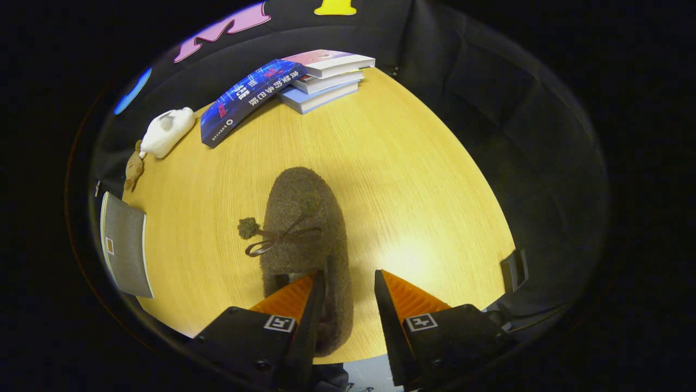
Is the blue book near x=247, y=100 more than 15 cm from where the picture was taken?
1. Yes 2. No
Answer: 1
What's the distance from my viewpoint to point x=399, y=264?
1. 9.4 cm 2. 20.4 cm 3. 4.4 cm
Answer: 2
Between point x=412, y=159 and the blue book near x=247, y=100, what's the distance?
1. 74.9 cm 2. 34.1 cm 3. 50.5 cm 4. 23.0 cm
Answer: 2
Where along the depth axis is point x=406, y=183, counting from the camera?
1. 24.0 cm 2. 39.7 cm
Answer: 1
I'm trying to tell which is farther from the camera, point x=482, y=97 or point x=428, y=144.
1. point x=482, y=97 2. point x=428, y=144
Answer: 1
